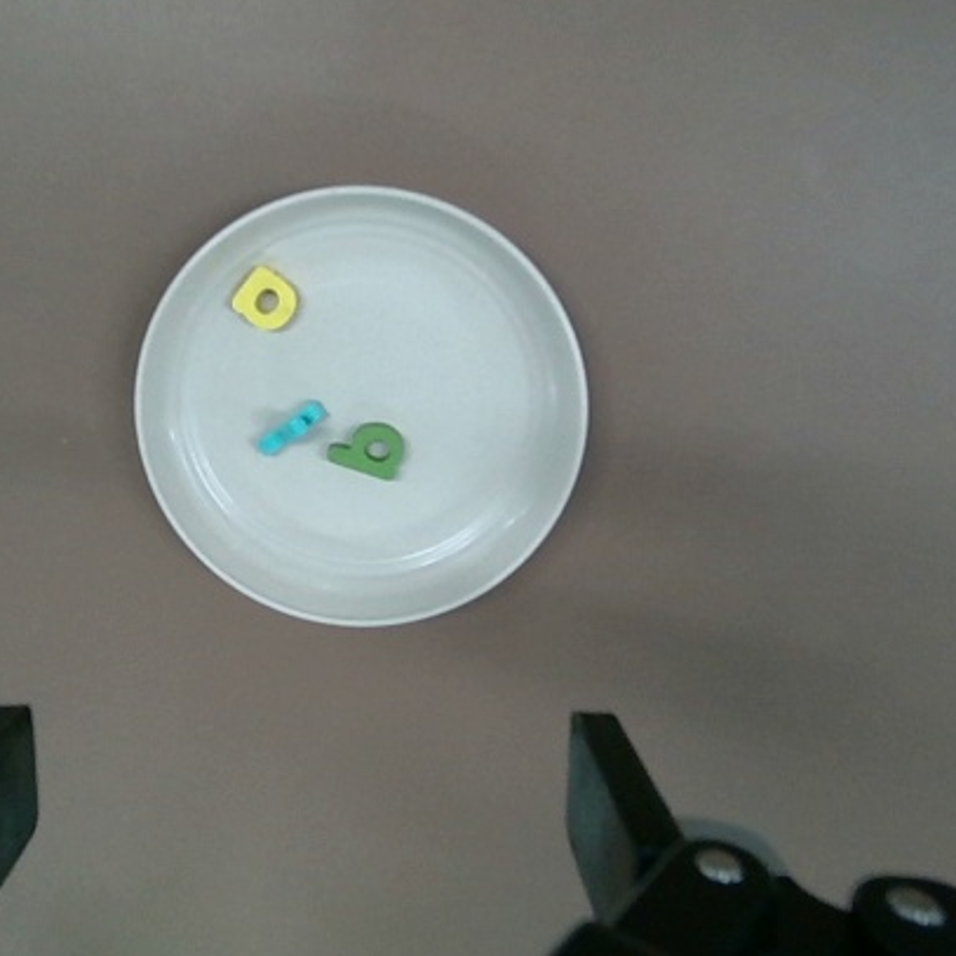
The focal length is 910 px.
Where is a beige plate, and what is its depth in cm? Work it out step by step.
Location: (438, 327)
Endpoints: (135, 406), (588, 406)
Size in pixels = 588 - 135 = 453 px
Physical size ≈ 19.9 cm
Distance = focal length × physical size / size in pixels = 910 × 19.9 / 453 = 40.0 cm
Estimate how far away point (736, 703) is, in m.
0.445
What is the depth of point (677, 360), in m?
0.411
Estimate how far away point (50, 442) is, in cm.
43.8
